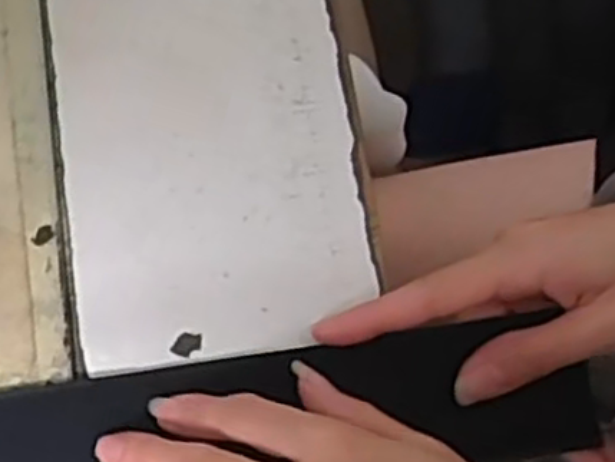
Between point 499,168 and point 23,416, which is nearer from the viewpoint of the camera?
point 23,416

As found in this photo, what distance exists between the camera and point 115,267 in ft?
1.192

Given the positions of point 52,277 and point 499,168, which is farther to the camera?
point 499,168

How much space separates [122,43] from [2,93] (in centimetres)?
5.2

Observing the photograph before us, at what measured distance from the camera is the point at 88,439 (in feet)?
1.128

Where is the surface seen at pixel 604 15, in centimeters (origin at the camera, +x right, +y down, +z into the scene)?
(26.4, -19.3, 84.6)

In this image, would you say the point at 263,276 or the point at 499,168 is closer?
the point at 263,276

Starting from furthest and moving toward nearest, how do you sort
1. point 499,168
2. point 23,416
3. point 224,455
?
1. point 499,168
2. point 23,416
3. point 224,455

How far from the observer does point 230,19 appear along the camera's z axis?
0.385 meters

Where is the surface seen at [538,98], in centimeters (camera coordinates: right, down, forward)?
(20.5, -11.8, 84.4)

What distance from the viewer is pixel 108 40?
38.1 centimetres

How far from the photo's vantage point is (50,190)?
368 millimetres

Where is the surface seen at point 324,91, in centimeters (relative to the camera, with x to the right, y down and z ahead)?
(0.7, -5.5, 37.5)

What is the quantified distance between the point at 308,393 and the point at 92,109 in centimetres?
14.1

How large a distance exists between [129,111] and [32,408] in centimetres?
11.9

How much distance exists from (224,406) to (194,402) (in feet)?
0.052

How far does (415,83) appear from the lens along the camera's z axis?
33.21 inches

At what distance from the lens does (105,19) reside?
15.05 inches

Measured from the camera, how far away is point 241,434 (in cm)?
31.8

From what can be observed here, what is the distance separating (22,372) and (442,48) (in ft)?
1.912

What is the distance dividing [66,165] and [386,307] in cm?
13.7

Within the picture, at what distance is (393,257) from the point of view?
507mm

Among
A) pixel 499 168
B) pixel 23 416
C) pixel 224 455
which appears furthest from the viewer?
pixel 499 168
